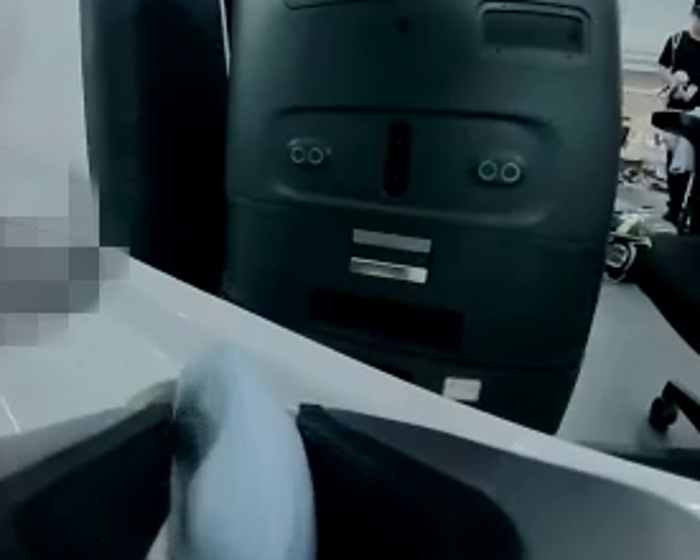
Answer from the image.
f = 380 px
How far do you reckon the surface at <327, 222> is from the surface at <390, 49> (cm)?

22.5

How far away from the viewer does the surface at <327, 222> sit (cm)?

49.5

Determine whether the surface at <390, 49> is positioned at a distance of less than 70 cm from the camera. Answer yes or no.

Yes.

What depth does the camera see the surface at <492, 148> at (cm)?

41.7

